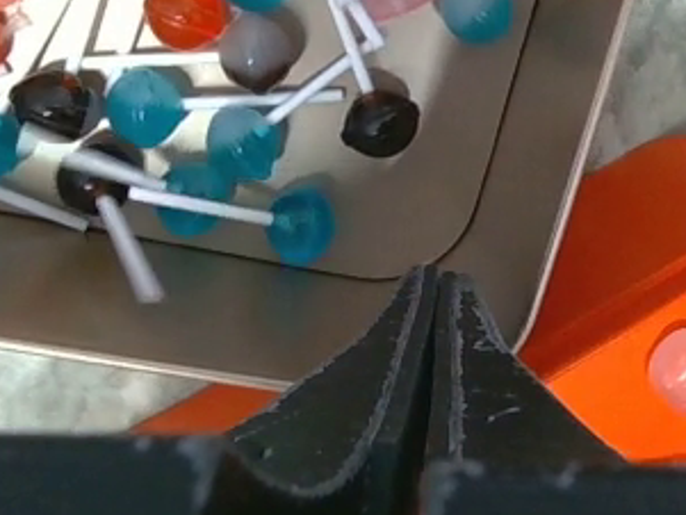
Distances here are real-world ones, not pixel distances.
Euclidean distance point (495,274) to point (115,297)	7 cm
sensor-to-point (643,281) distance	15 cm
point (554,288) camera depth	17 cm
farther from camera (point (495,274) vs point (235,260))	point (235,260)
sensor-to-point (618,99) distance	19 cm
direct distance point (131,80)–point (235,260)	4 cm
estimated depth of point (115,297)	17 cm
